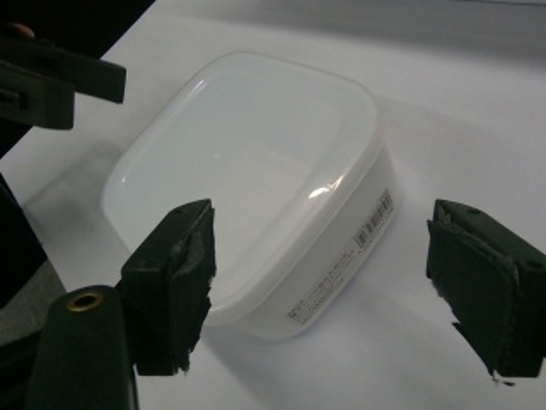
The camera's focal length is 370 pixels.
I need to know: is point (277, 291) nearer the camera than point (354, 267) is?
Yes
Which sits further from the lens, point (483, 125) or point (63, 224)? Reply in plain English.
Comparing point (63, 224) with point (483, 125), the object at greater depth is point (63, 224).
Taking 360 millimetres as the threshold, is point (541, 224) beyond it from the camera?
No
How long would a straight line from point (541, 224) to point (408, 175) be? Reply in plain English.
A straight line from point (541, 224) to point (408, 175) would be 64 millimetres long.
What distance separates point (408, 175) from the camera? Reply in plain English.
The camera sees point (408, 175) at a depth of 192 millimetres.
